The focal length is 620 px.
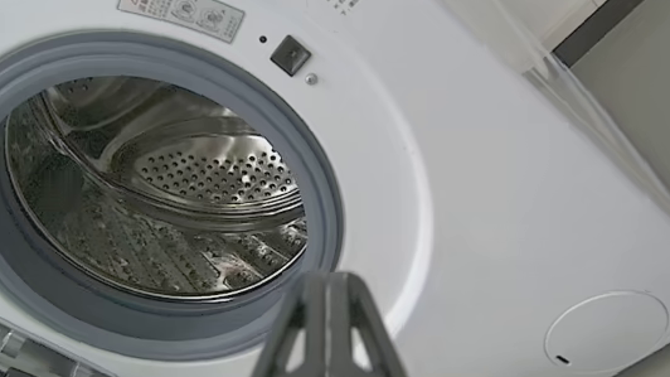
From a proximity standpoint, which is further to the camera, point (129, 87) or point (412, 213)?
point (129, 87)

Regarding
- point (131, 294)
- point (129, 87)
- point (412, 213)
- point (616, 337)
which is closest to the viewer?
point (412, 213)

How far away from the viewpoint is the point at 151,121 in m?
0.903

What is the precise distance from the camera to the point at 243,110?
1.575 feet

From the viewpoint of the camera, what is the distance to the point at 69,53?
454 millimetres

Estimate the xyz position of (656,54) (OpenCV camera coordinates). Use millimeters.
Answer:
(458, -190, 921)

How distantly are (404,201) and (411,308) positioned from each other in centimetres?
10.9

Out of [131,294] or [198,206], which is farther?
[198,206]

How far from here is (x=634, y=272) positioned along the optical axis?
1.796ft

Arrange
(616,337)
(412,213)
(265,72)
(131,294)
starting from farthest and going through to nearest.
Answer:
1. (131,294)
2. (616,337)
3. (412,213)
4. (265,72)

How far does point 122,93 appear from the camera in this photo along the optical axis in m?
0.873

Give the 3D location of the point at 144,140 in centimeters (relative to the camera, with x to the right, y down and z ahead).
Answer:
(-28.2, -7.0, 91.8)

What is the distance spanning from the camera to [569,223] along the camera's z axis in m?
0.516

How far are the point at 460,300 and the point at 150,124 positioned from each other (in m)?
0.549

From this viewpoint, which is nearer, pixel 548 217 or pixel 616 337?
pixel 548 217

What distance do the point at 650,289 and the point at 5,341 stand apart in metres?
0.619

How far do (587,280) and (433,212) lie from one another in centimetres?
16.2

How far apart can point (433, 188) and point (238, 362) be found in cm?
29.1

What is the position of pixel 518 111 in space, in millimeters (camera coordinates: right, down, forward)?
(131, -55, 462)

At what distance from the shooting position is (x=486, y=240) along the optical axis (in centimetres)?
52.5

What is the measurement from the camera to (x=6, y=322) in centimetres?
60.5

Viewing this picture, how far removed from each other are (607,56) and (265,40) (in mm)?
741

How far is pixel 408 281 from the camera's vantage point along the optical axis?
1.853ft
